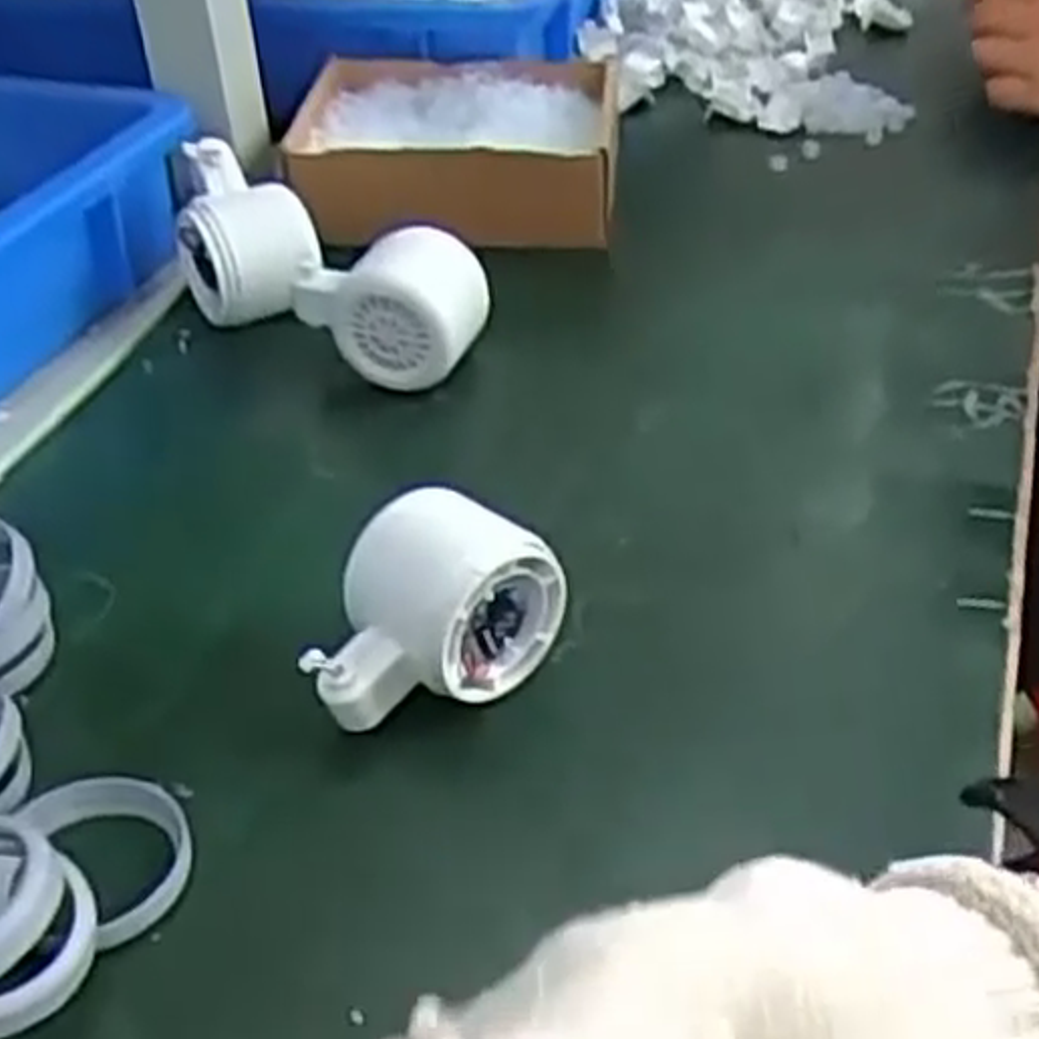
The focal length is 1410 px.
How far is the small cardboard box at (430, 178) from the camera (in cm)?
77.5
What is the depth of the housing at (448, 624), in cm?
46.1
